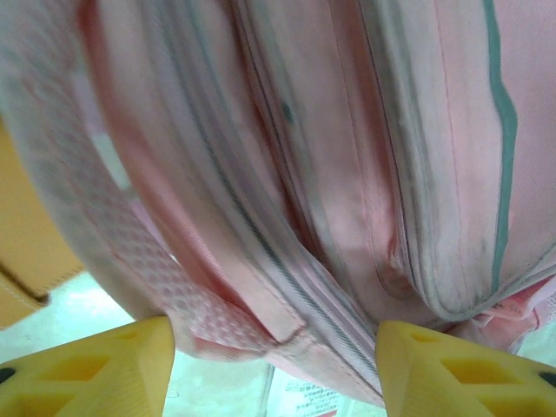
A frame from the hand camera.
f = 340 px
<question>Report the depth value at the orange slab at (21,243).</question>
<answer>About 0.15 meters</answer>
<question>Report the depth value at the surface at (151,387).</question>
<answer>About 0.08 meters</answer>
<question>Report the depth value at the surface at (36,358).</question>
<answer>About 0.07 meters</answer>
